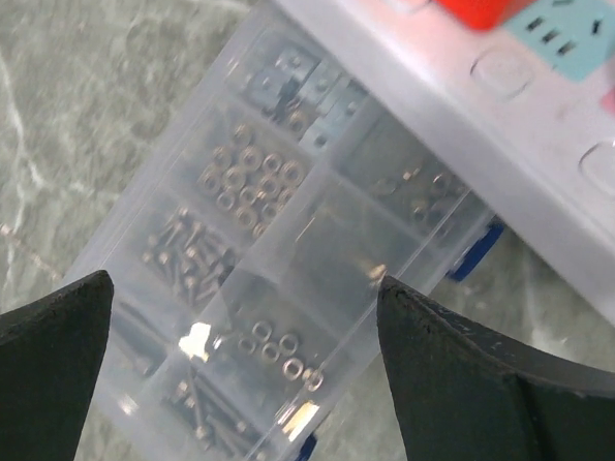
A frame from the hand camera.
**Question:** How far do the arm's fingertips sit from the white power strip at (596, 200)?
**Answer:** 10.6 cm.

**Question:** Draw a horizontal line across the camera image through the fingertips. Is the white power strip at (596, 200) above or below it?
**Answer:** Above.

